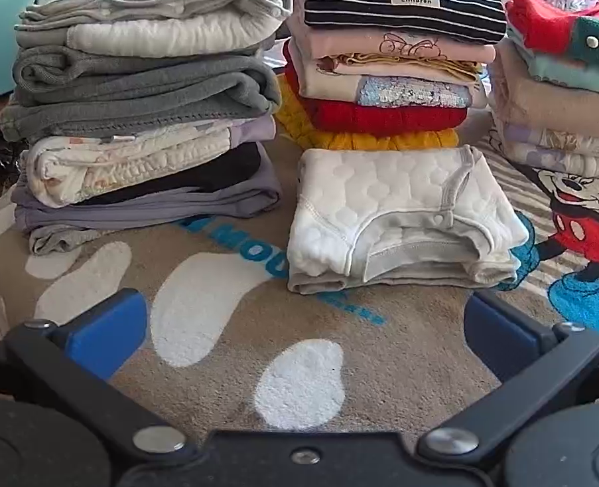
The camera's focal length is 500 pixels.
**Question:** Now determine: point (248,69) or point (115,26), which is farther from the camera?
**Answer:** Point (248,69)

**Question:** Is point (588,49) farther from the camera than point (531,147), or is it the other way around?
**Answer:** Point (531,147)

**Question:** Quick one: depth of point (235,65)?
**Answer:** ~40.5 cm

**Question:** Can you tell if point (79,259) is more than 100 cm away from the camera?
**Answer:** Nope

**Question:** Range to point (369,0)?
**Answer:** ~42.7 cm

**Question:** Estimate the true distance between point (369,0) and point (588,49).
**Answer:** ~25.6 cm

